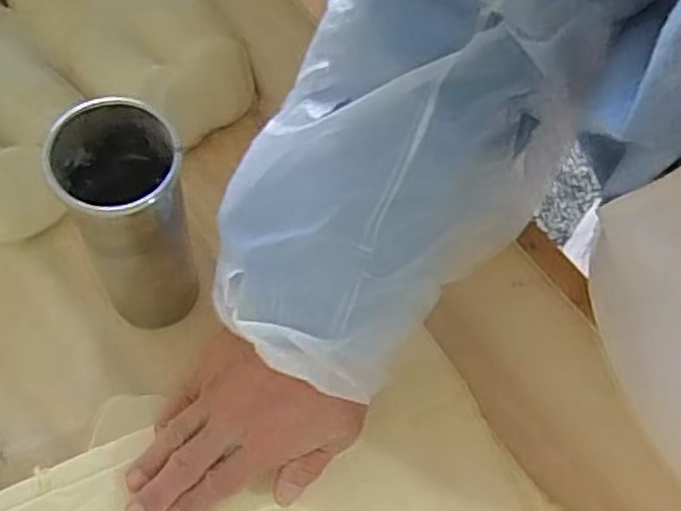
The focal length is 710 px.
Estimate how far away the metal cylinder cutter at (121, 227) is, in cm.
41.9
